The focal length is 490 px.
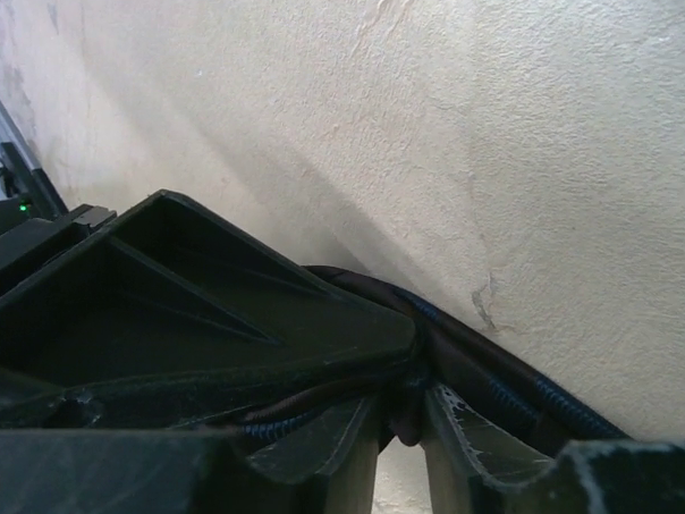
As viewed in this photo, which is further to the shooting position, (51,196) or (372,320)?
(51,196)

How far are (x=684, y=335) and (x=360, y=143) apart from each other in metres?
0.099

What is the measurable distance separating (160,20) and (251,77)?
7.3 cm

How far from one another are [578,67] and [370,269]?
8.9 centimetres

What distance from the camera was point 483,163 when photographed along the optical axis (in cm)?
11.6

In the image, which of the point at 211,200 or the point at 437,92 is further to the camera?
the point at 211,200

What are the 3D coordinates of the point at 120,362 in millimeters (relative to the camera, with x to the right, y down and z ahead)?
(-49, 23, 115)

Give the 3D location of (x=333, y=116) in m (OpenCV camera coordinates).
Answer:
(-0.002, -0.043, 0.154)

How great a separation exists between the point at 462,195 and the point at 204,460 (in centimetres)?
9.9

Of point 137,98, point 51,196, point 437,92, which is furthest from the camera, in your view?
point 51,196

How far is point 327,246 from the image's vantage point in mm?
177

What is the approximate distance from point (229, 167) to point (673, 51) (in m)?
0.172

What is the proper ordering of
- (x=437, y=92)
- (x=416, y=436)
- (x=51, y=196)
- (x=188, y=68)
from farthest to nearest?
(x=51, y=196) > (x=188, y=68) > (x=416, y=436) > (x=437, y=92)

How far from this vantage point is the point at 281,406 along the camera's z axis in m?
0.119

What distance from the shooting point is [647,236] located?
0.297 feet

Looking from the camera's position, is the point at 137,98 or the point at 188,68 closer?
the point at 188,68

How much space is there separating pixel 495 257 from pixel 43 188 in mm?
494

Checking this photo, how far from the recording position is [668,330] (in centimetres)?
9.2

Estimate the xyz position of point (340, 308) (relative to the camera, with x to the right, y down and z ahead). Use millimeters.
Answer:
(0, 14, 139)

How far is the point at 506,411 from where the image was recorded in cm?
12.6

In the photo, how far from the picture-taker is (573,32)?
9.1cm

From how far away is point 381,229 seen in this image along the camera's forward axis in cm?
15.2

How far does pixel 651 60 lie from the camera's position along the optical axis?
0.082 metres
